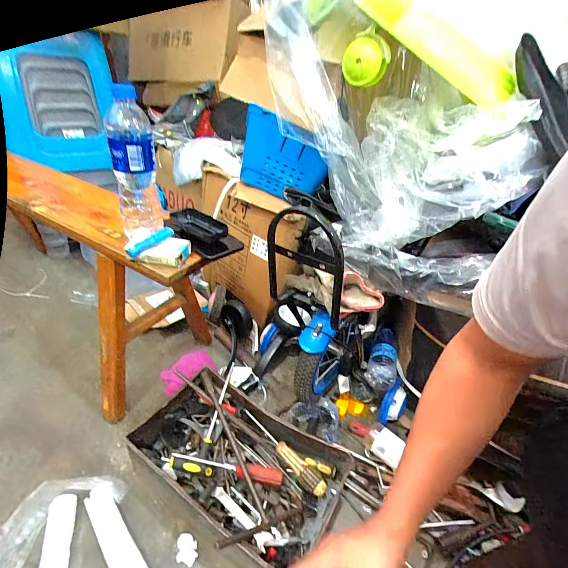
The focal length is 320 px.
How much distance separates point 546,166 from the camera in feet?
1.739

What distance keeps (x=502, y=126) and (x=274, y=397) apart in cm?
69.2

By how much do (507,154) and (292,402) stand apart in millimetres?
656

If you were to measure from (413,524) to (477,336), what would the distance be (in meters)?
0.220

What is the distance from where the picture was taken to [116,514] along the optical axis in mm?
525

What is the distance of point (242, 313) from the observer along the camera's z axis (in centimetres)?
86.4

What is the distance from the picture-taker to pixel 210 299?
958 mm

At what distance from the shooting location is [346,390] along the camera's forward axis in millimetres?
806

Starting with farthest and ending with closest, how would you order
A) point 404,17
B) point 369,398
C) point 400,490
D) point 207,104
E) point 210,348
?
point 207,104, point 210,348, point 369,398, point 404,17, point 400,490

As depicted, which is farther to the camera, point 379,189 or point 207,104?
point 207,104

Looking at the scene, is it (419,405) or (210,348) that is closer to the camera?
(419,405)

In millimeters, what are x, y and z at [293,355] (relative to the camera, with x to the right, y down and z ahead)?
(28, 203, 909)

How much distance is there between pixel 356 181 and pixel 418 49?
0.833 ft

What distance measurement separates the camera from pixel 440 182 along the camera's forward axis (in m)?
0.589

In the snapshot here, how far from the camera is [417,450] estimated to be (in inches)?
14.43

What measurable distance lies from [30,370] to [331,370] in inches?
28.41

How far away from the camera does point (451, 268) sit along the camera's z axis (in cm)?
52.4

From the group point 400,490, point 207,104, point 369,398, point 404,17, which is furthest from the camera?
point 207,104

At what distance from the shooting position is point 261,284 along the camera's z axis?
2.782ft

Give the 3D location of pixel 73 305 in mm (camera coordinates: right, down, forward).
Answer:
(-632, 63, 953)

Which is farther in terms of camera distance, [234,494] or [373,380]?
[373,380]

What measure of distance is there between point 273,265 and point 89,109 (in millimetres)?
913

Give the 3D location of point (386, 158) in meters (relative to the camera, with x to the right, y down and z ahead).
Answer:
(0.189, -0.232, 0.589)
